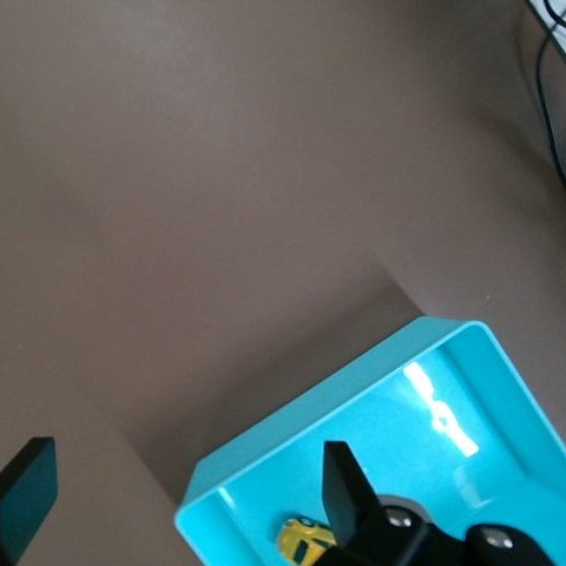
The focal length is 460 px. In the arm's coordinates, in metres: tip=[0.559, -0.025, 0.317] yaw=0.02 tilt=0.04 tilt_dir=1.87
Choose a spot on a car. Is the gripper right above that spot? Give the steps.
Car: pixel (302, 541)
Spot straight below the gripper: (213, 318)
Error right in the picture ≈ 0.088 m
Error up in the picture ≈ -0.232 m
Picture right, in the arm's axes = (cos(yaw), sin(yaw)) = (cos(0.02), sin(0.02)) = (1.000, 0.020)
Picture up, in the arm's axes = (-sin(yaw), cos(yaw)) = (-0.020, 1.000)
Move = error right × picture right + error up × picture up = 0.088 × (1.000, 0.020) + (-0.232) × (-0.020, 1.000) = (0.093, -0.230) m
New position = tip + move = (0.559, -0.025) + (0.093, -0.230) = (0.652, -0.255) m
Distance to move = √(0.093² + (-0.230)²) = 0.248 m
Lined up (within 0.02 m)? 0.248 ≥ 0.02, so no
